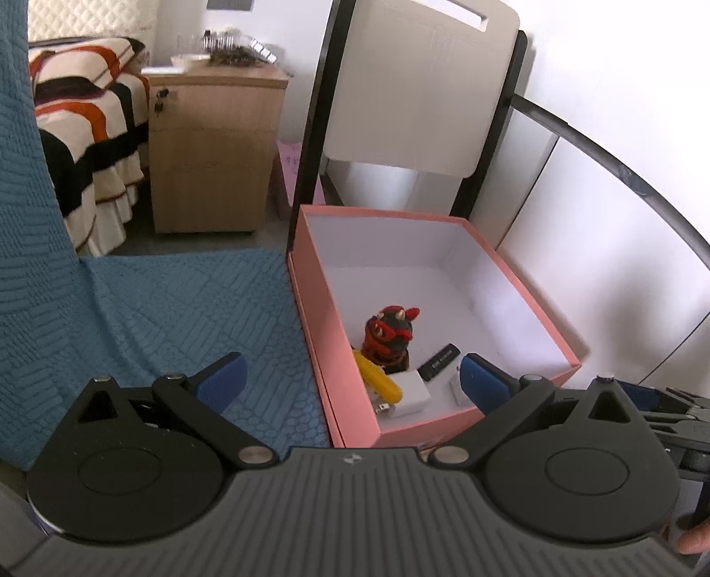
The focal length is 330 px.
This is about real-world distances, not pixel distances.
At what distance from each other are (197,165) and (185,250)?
0.308m

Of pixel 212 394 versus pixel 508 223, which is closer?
pixel 212 394

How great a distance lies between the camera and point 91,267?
1.330ft

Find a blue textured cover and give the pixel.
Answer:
(169,311)

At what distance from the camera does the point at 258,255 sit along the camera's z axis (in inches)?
21.10

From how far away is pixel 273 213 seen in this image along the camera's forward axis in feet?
4.359

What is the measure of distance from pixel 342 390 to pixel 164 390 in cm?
25.2

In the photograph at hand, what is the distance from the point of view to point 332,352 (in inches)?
13.38

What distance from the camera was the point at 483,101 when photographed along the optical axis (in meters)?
0.485

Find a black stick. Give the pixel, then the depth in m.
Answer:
(439,362), 0.454 m

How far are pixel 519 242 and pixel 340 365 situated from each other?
16.14 inches

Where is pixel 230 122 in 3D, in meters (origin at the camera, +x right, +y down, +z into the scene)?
(-0.370, -0.463, 0.862)

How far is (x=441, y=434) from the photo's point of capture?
29.9 cm

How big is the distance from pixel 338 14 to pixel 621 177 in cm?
45.9

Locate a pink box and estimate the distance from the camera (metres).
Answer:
(488, 296), 0.534 metres

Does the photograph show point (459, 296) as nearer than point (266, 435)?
No

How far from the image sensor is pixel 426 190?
836mm

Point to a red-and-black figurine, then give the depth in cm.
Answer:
(391, 333), 38.7 cm

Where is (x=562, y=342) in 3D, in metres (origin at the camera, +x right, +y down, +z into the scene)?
(0.285, 0.089, 0.387)

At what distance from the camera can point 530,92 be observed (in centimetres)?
48.5

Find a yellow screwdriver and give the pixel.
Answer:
[377,377]

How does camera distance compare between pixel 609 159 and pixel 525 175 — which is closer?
pixel 609 159

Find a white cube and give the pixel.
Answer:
(411, 391)
